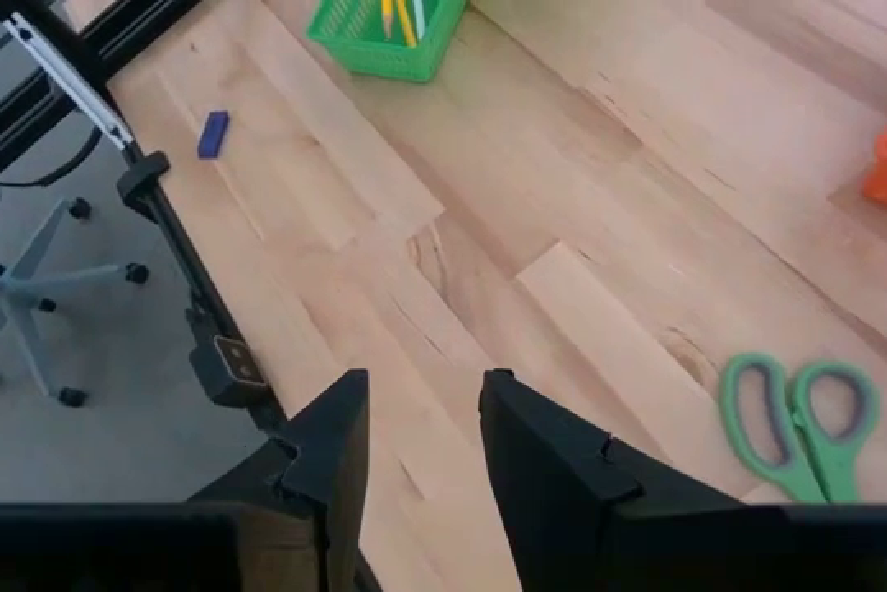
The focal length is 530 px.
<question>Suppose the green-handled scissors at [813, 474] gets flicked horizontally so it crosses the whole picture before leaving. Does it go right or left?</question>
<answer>left</answer>
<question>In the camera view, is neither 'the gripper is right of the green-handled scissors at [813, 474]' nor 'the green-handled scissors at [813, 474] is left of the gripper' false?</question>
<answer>no</answer>
